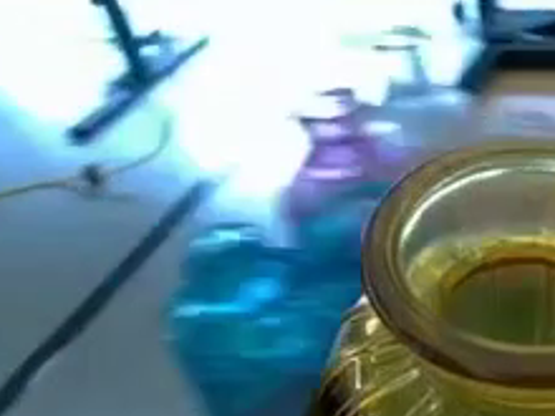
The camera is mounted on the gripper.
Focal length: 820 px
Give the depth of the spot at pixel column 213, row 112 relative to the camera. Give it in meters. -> approximately 2.77 metres
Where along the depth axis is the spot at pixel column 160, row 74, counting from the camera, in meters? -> approximately 3.13 metres
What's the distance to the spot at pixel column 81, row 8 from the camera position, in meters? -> approximately 3.86 metres
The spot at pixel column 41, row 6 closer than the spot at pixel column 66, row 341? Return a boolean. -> false
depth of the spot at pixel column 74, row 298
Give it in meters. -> approximately 2.12 metres
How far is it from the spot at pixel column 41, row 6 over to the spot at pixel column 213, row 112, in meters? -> approximately 1.54 metres
